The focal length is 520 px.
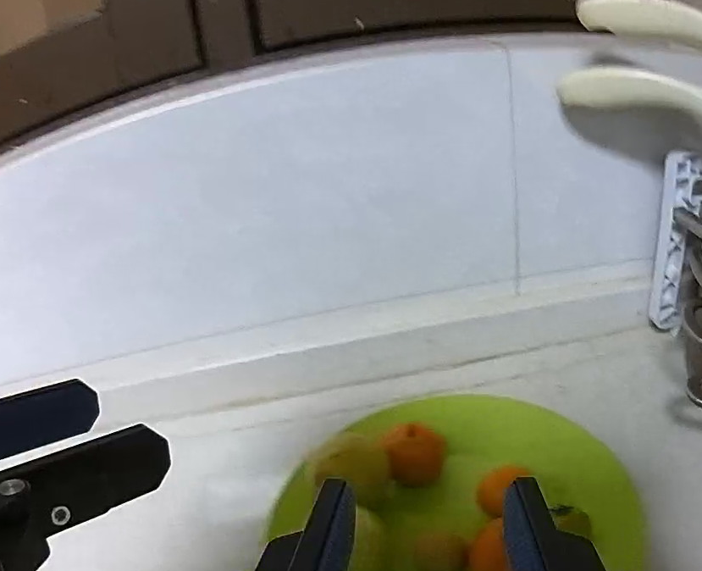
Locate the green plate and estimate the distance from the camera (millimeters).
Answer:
(599,473), 277 millimeters

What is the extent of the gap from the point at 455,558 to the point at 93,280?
1.098ft

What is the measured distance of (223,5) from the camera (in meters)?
0.36

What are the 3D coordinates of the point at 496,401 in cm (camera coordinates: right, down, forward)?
(10.1, 8.0, 34.6)

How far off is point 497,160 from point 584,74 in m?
0.09

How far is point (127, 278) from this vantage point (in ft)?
1.28

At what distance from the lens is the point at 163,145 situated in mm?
346

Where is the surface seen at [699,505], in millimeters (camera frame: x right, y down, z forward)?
(215, 133, 251)

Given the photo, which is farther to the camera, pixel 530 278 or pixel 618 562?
pixel 530 278

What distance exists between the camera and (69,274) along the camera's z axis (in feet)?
1.26

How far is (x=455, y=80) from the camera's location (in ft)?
1.11

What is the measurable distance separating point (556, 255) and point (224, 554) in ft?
1.10

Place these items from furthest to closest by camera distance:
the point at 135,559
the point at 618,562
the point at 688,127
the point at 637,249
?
the point at 637,249, the point at 688,127, the point at 135,559, the point at 618,562

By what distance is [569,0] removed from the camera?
36.6 cm

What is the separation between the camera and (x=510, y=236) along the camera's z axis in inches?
15.47

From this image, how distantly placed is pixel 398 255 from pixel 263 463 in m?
0.19

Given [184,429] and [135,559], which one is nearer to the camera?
[135,559]

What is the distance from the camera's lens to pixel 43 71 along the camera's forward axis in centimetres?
36.9
